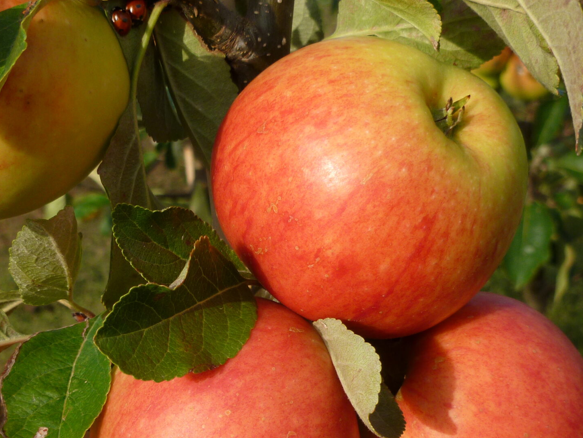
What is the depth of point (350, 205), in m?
0.26
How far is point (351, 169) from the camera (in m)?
0.26
